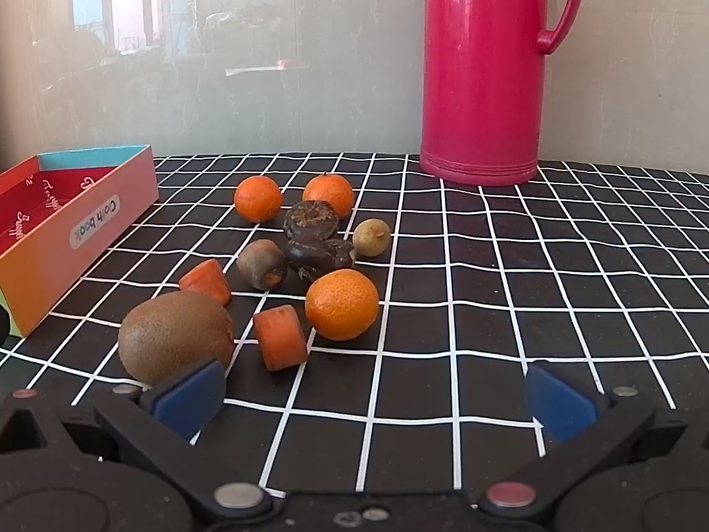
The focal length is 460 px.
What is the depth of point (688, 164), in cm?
53.1
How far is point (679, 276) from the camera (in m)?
0.30
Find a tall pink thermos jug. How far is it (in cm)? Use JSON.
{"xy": [488, 41], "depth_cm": 39.9}
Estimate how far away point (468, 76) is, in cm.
42.1
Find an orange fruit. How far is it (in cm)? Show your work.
Position in the image: (341, 301)
Edges: (312, 325), (372, 283)
Size in the image = √((372 − 312)² + (325 − 283)²) = 73 px
True size ≈ 3.8 cm
Distance from the camera = focal length × true size / size in the image = 460 × 3.8 / 73 = 23.9 cm
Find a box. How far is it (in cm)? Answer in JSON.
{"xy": [54, 242], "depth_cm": 26.7}
